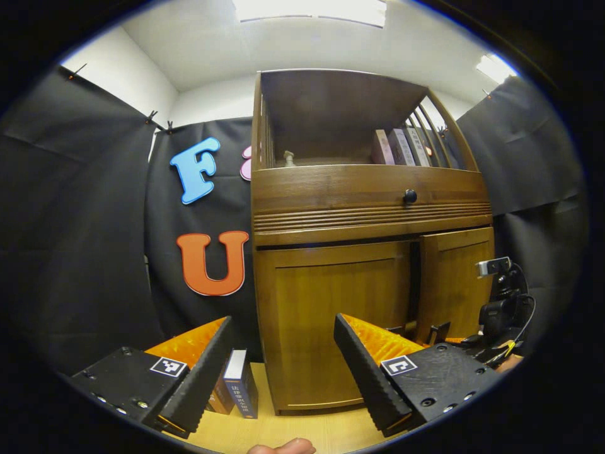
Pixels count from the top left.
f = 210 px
I'd like to know which is nearer the camera: the point at (232, 178) or the point at (442, 238).
Answer:
the point at (442, 238)
Is it the wooden shoe cabinet located at (366, 221) or the point at (118, 212) that's closer to the camera?
Answer:
the wooden shoe cabinet located at (366, 221)
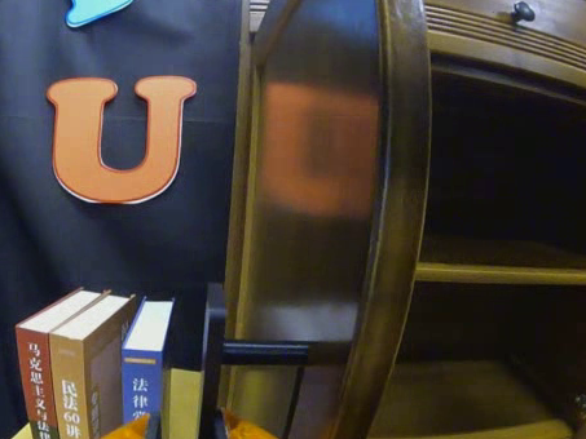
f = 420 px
I'd like to know which is nearer the camera: the point at (199, 202) or the point at (516, 264).
Answer:
the point at (516, 264)
Is it the point at (185, 154) or the point at (409, 218) that's closer to the camera?
Answer:
the point at (409, 218)
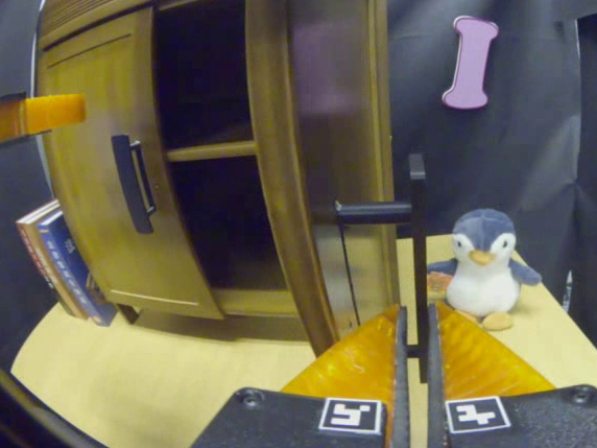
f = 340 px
I'd like to know which is nearer the camera: the plush penguin located at (482, 269) or the point at (135, 178).
Answer:
the point at (135, 178)
Is it the point at (437, 273) or the point at (493, 350) that's closer to the camera?
Answer:
the point at (493, 350)
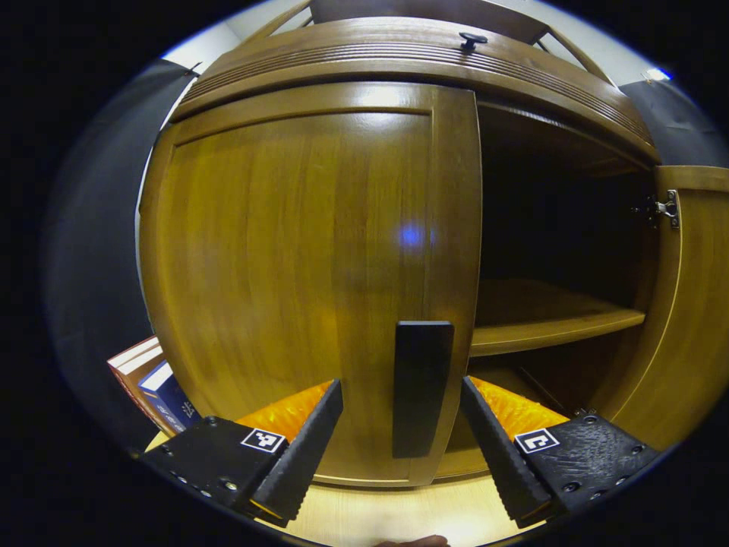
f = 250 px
I'd like to know which is nearer the camera: the point at (531, 158) or the point at (530, 132).
Answer:
the point at (530, 132)
Is it the point at (510, 409) or the wooden shelf located at (557, 324) that's closer to the camera?
Answer:
the point at (510, 409)
